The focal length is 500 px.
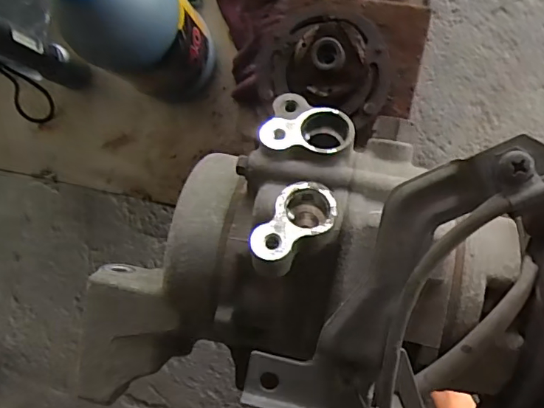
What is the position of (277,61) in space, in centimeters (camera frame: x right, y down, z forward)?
(0.4, -9.8, 34.7)

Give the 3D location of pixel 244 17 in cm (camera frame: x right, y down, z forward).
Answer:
(-2.6, -17.6, 47.8)

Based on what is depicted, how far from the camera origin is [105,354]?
0.227m

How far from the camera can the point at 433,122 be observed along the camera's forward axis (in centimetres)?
118.3

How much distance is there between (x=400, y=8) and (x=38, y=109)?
356 millimetres

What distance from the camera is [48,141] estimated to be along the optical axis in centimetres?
51.7

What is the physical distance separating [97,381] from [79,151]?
1.110 ft

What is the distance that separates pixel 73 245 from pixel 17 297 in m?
0.197

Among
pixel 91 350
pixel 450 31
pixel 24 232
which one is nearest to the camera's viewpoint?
pixel 91 350

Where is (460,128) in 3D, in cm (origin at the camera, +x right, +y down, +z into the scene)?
(44.4, -17.7, 116.6)

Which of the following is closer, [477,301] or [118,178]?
[477,301]

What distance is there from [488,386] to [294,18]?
0.260 metres

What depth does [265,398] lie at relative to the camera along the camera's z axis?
178 mm

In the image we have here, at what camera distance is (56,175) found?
0.516 meters

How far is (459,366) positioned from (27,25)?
1.757 feet

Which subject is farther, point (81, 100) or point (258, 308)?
point (81, 100)

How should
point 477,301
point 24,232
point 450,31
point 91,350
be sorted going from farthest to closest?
point 24,232 → point 450,31 → point 91,350 → point 477,301

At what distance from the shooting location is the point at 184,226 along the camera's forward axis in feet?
0.696

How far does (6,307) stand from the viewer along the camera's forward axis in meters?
1.322

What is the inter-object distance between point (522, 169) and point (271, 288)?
0.109 meters

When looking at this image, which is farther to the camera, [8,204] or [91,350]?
[8,204]

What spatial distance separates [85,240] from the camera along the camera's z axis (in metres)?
1.350

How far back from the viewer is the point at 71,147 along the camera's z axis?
1.686 ft
